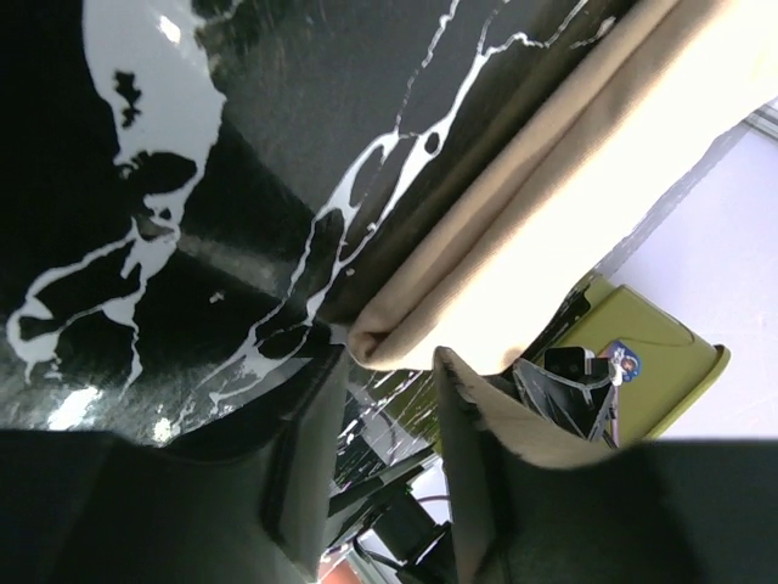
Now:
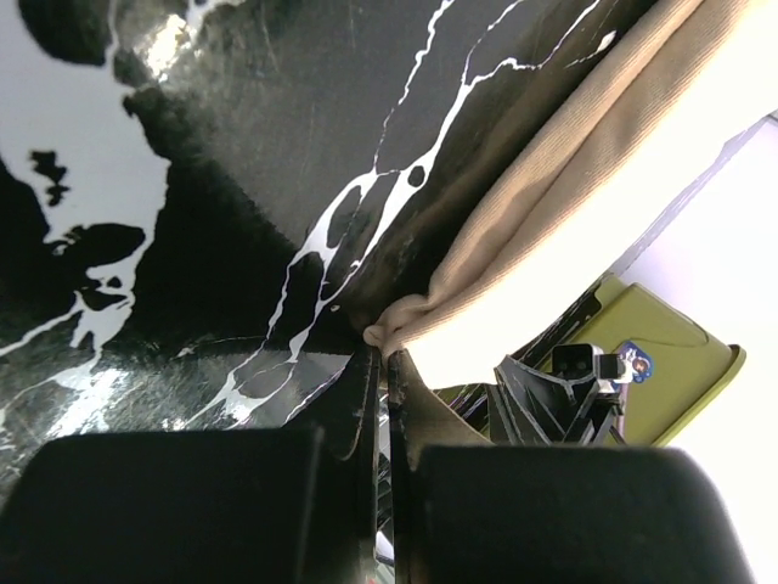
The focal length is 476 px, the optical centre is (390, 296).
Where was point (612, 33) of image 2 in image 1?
[611, 18]
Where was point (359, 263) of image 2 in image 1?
[375, 227]
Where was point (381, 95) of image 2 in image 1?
[408, 55]
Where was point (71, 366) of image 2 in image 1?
[118, 297]
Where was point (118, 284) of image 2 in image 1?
[168, 216]
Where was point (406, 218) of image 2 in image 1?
[420, 186]
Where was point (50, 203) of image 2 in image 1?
[123, 125]
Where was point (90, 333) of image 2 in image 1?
[139, 265]
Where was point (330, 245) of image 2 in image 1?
[351, 204]
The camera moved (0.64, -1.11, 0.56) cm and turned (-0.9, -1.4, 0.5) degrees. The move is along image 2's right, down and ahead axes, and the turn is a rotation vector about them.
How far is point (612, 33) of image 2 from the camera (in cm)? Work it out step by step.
In image 1: (611, 18)
Lens distortion: small
Without the rotation = (611, 18) rotated by (0.9, 1.4, -0.5) degrees = (625, 2)
Disparity in y = 2 - 33 = -31 px
Pixels from centre = 2 - 296 = -294 px
Depth = (focal length · move down - pixels from centre · move ahead) / disparity = (476 · (-1.11) - (-294) · 0.56) / (-31) = (-528.36 - (-164.64)) / (-31) = -363.72 / (-31) = 11.7 cm
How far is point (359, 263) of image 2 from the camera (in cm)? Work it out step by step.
In image 1: (375, 227)
Lens distortion: small
Without the rotation = (375, 227) rotated by (0.9, 1.4, -0.5) degrees = (386, 219)
Disparity in y = 219 - 263 = -44 px
Pixels from centre = 219 - 296 = -77 px
Depth = (focal length · move down - pixels from centre · move ahead) / disparity = (476 · (-1.11) - (-77) · 0.56) / (-44) = (-528.36 - (-43.12)) / (-44) = -485.24 / (-44) = 11.0 cm
